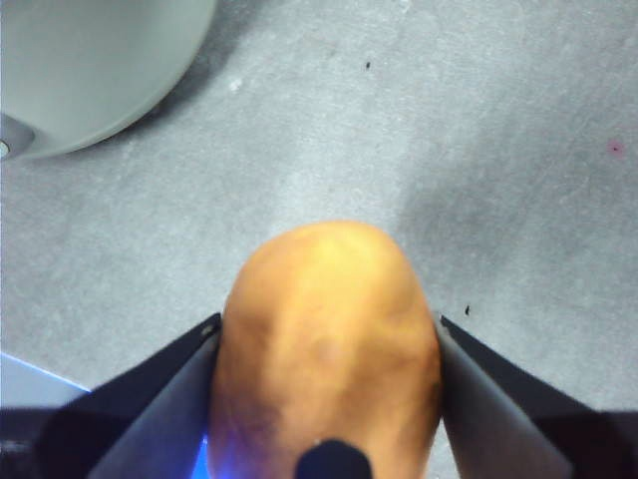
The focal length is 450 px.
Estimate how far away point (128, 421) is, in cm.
7.6
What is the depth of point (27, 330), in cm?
29.0
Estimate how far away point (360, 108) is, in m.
0.288
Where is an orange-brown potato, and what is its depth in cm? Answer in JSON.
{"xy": [329, 348], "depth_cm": 9.0}
